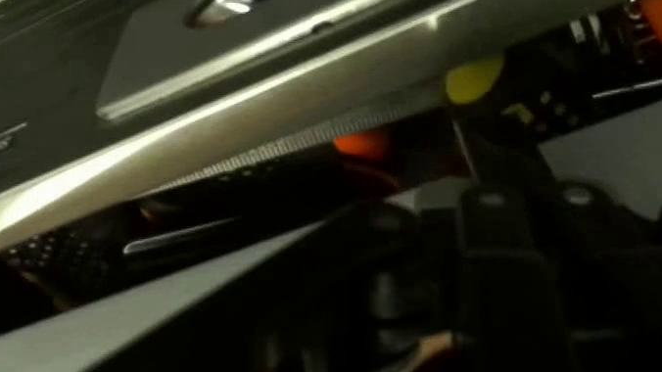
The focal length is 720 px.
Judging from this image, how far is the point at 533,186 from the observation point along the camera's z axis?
131 mm

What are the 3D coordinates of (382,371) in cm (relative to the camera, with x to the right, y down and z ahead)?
(0.9, 3.2, 12.4)

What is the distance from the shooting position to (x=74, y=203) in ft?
0.66

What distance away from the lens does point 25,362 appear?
0.21 m

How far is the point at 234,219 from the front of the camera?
9.52 inches

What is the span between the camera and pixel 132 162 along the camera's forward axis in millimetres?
193

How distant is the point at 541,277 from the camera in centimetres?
9.7

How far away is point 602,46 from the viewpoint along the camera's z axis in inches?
7.59

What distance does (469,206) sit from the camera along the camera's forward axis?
121 mm

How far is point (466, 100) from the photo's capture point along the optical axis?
187 millimetres

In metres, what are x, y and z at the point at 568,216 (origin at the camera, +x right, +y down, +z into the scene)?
(0.039, 0.005, 0.116)

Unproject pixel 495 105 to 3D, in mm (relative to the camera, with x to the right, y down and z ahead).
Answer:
(43, -21, 186)
